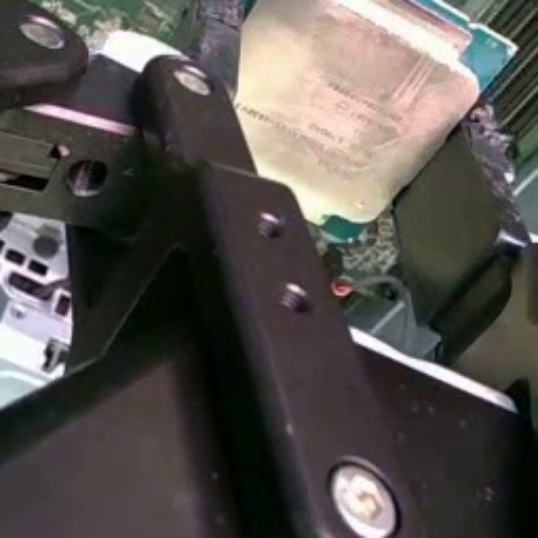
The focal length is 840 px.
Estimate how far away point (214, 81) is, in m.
0.11
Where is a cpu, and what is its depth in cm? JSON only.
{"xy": [370, 58], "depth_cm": 14.1}
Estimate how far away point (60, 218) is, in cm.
10.7
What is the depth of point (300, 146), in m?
0.15
